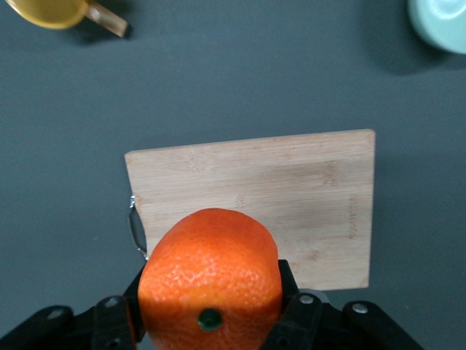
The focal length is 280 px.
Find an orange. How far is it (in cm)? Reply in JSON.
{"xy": [209, 293], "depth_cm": 11.0}
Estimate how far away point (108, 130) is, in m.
0.385
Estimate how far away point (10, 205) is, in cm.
42.4
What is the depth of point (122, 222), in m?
0.424
